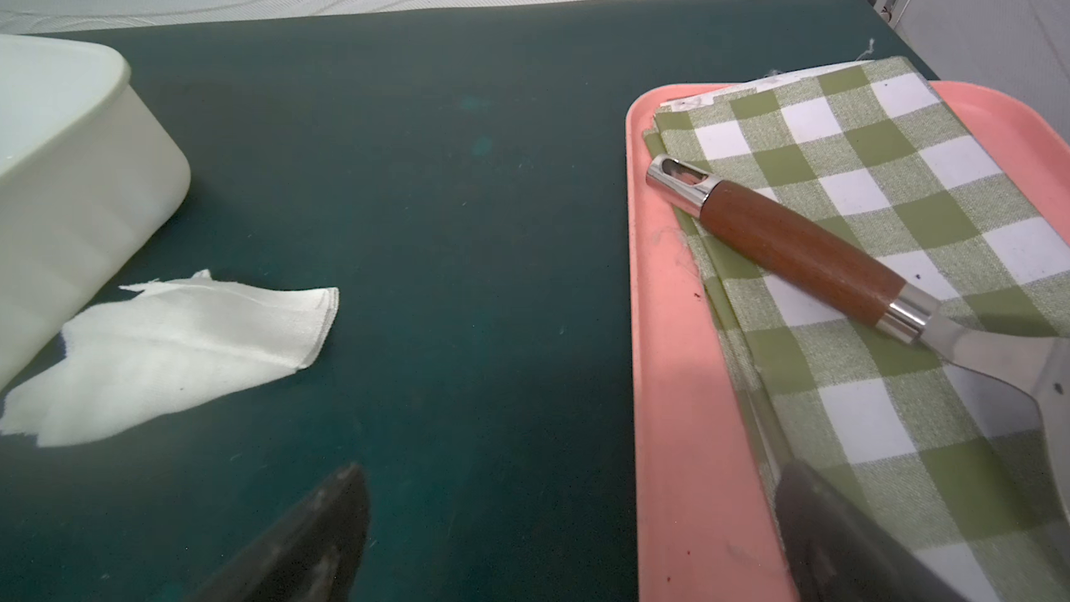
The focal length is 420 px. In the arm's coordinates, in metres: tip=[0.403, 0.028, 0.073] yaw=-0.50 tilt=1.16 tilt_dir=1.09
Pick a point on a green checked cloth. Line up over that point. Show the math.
Green checked cloth: at (862, 195)
Where the gripper would land: (572, 538)
Gap right in the picture ≈ 0.148 m
Gap up in the picture ≈ 0.138 m
Picture right, in the arm's axes = (cos(yaw), sin(yaw)) = (cos(-0.50), sin(-0.50)) = (0.878, -0.479)
Picture up, in the arm's axes = (-sin(yaw), cos(yaw)) = (0.479, 0.878)
Move = gap right · picture right + gap up · picture up = 0.148 · (0.878, -0.479) + 0.138 · (0.479, 0.878) = (0.196, 0.050) m
Goal = tip + move = (0.403, 0.028) + (0.196, 0.050) = (0.599, 0.078) m
Length of the move = √(0.196² + 0.050²) = 0.202 m
Lined up to begin with (within 0.02 m)? 0.202 ≥ 0.02, so no
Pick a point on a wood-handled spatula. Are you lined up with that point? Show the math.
Wood-handled spatula: at (795, 247)
Where the gripper would land: (572, 538)
Gap right in the picture ≈ 0.095 m
Gap up in the picture ≈ 0.094 m
Picture right, in the arm's axes = (cos(yaw), sin(yaw)) = (cos(-0.50), sin(-0.50)) = (0.878, -0.479)
Picture up, in the arm's axes = (-sin(yaw), cos(yaw)) = (0.479, 0.878)
Move = gap right · picture right + gap up · picture up = 0.095 · (0.878, -0.479) + 0.094 · (0.479, 0.878) = (0.128, 0.037) m
Goal = tip + move = (0.403, 0.028) + (0.128, 0.037) = (0.531, 0.065) m
Length of the move = √(0.128² + 0.037²) = 0.133 m
Lined up (within 0.02 m)? 0.133 ≥ 0.02, so no
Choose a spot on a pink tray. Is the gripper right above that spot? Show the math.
Pink tray: at (672, 339)
Where the gripper would land: (572, 538)
Gap right in the picture ≈ 0.043 m
Gap up in the picture ≈ 0.066 m
Picture right, in the arm's axes = (cos(yaw), sin(yaw)) = (cos(-0.50), sin(-0.50)) = (0.878, -0.479)
Picture up, in the arm's axes = (-sin(yaw), cos(yaw)) = (0.479, 0.878)
Move = gap right · picture right + gap up · picture up = 0.043 · (0.878, -0.479) + 0.066 · (0.479, 0.878) = (0.069, 0.037) m
Goal = tip + move = (0.403, 0.028) + (0.069, 0.037) = (0.472, 0.065) m
Length of the move = √(0.069² + 0.037²) = 0.078 m
Lined up (within 0.02 m)? 0.078 ≥ 0.02, so no
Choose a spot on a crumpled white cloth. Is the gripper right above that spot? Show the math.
Crumpled white cloth: at (174, 351)
Where the gripper would land: (572, 538)
Gap right in the picture ≈ -0.160 m
Gap up in the picture ≈ 0.055 m
Picture right, in the arm's axes = (cos(yaw), sin(yaw)) = (cos(-0.50), sin(-0.50)) = (0.878, -0.479)
Picture up, in the arm's axes = (-sin(yaw), cos(yaw)) = (0.479, 0.878)
Move = gap right · picture right + gap up · picture up = -0.160 · (0.878, -0.479) + 0.055 · (0.479, 0.878) = (-0.114, 0.125) m
Goal = tip + move = (0.403, 0.028) + (-0.114, 0.125) = (0.289, 0.153) m
Length of the move = √((-0.114)² + 0.125²) = 0.169 m
Lined up (within 0.02 m)? 0.169 ≥ 0.02, so no
